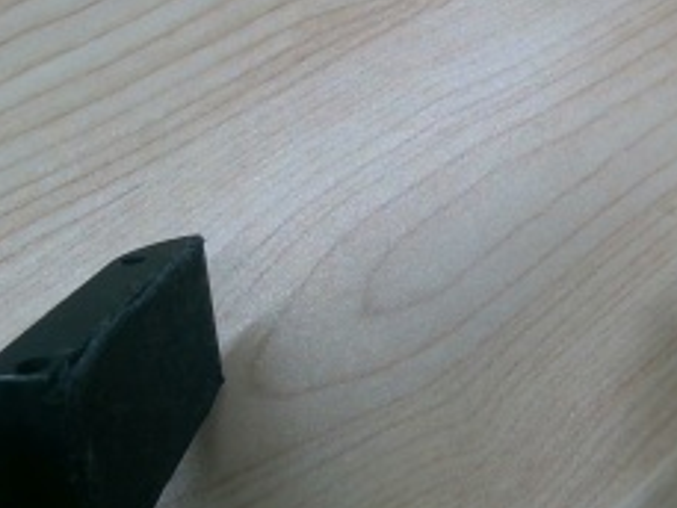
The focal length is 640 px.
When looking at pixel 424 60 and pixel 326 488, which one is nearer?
pixel 326 488

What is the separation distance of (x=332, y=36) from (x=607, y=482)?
0.097m

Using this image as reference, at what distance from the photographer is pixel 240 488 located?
0.093m

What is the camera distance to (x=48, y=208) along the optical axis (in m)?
0.120

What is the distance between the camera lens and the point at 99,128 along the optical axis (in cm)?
12.7

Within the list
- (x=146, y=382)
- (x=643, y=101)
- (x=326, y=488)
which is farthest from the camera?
(x=643, y=101)

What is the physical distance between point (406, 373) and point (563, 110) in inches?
2.32

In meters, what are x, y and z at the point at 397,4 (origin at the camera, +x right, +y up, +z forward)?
(0.013, 0.051, 0.134)

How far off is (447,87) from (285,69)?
32mm

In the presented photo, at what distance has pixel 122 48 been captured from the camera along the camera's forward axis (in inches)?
5.32

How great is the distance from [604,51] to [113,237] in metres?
0.098

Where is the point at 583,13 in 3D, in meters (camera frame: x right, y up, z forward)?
(0.051, 0.050, 0.128)

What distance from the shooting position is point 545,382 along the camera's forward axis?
0.095 metres

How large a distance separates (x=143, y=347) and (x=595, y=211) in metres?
0.077

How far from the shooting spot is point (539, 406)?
9.3cm

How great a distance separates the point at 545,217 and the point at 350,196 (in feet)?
0.112

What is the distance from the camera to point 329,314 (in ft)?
0.342

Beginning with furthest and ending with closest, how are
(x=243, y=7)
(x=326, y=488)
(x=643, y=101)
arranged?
(x=243, y=7), (x=643, y=101), (x=326, y=488)

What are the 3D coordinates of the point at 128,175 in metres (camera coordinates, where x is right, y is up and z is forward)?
(-0.037, 0.014, 0.121)

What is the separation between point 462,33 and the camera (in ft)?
0.422

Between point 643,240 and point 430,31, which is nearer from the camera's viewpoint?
point 643,240

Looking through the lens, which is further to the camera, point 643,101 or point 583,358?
point 643,101

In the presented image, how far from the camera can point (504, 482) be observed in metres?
0.089
